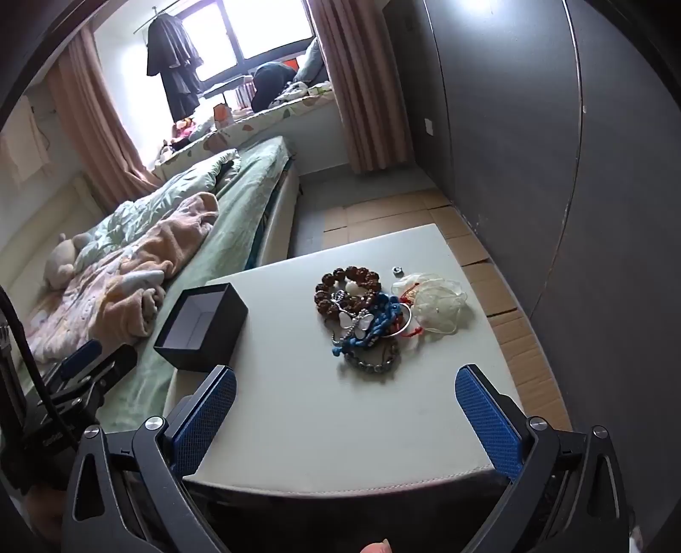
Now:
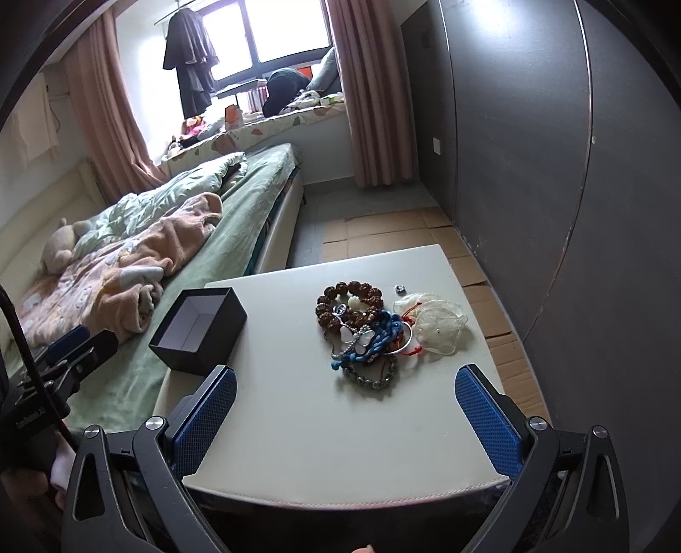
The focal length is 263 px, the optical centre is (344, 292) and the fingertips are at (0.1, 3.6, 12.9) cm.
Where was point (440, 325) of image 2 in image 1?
[439, 304]
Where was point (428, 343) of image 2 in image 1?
[428, 323]
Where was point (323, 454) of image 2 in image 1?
[328, 441]
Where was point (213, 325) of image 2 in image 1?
[214, 322]
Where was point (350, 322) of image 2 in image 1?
[348, 307]
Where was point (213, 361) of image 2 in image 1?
[216, 358]
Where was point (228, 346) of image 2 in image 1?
[231, 341]
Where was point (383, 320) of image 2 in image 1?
[381, 303]
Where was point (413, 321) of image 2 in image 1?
[412, 302]
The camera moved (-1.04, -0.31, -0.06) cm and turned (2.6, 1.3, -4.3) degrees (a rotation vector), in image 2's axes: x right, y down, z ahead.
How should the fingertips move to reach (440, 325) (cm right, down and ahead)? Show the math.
Same point in image 1: (439, 304)
Lens distortion: small
Corrected for the turn = (439, 304) rotated by (-2.6, -1.3, 4.3) degrees = (431, 323)
Disparity in x = 431 - 440 = -9 px, too small to triangulate
Depth ≈ 28.0 cm
Right of the camera ≈ 10.8 cm
Down from the camera ≈ 3.7 cm
From the fingertips = (right, down, depth) - fingertips = (10.8, 3.7, 28.0) - (0.1, 3.6, 12.9) = (10.7, 0.1, 15.1) cm
Would closing now pinch that exact spot? no
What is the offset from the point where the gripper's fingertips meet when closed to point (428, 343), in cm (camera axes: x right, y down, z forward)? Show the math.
Same point in image 1: (428, 323)
Lens distortion: small
Corrected for the turn = (428, 323) rotated by (-2.6, -1.3, 4.3) degrees = (419, 341)
Disparity in x = 419 - 428 = -9 px, too small to triangulate
Depth ≈ 27.5 cm
Right of the camera ≈ 9.2 cm
Down from the camera ≈ 5.6 cm
From the fingertips = (right, down, depth) - fingertips = (9.2, 5.6, 27.5) - (0.1, 3.6, 12.9) = (9.1, 2.0, 14.6) cm
Would closing now pinch that exact spot? no
